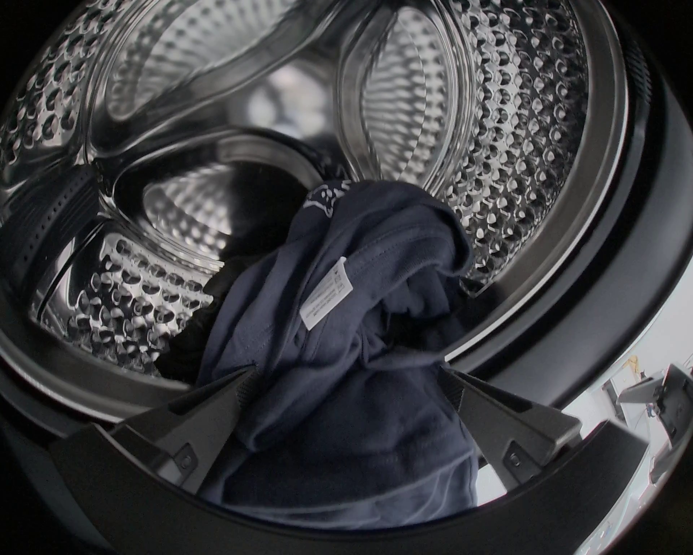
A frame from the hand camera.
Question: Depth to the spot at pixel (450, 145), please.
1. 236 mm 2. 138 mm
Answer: 1

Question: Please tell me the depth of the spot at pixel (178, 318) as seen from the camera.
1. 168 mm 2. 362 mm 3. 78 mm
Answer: 1

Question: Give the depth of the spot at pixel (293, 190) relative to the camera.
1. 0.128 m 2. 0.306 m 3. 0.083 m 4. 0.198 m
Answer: 4

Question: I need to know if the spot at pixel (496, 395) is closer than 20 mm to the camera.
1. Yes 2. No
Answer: 2

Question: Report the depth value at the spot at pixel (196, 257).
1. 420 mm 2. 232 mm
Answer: 2

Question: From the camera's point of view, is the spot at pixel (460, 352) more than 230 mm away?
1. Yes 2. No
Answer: 2

